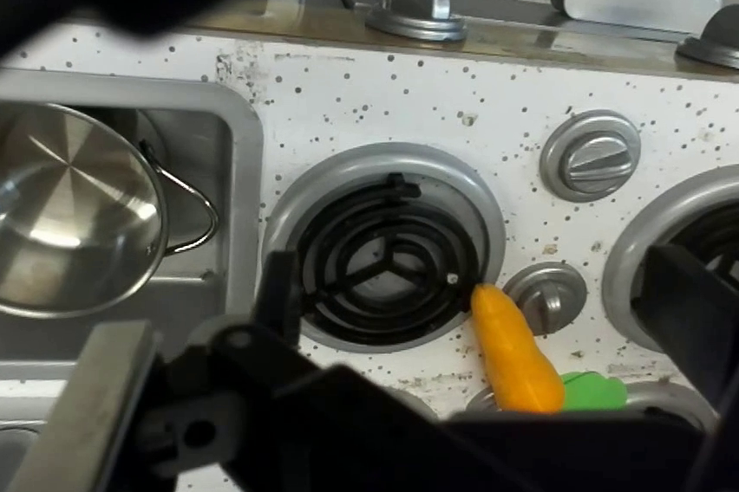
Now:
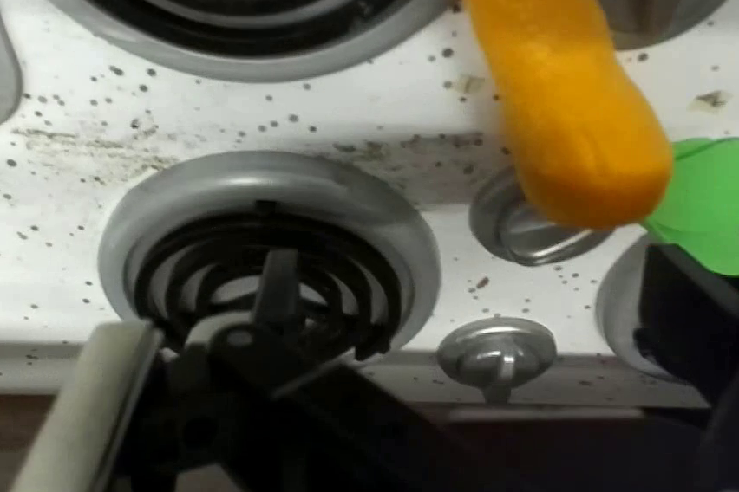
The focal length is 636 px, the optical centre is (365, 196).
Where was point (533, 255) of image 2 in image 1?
hidden
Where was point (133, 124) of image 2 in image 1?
hidden
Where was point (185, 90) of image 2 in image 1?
[327, 355]
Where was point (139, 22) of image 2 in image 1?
[326, 330]
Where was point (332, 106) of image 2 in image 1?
[400, 361]
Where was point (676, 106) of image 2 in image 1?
[562, 358]
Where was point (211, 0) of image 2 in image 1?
[362, 321]
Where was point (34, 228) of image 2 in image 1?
hidden
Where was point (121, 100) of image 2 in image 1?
hidden
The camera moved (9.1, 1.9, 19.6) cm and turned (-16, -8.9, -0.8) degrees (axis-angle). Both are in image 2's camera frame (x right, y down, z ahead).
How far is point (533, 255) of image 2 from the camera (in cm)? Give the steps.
Match in image 1: hidden, so can't triangulate
Depth by eye: about 22.2 cm
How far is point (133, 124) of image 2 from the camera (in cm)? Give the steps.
Match in image 1: hidden, so can't triangulate
Depth by eye: about 20.2 cm
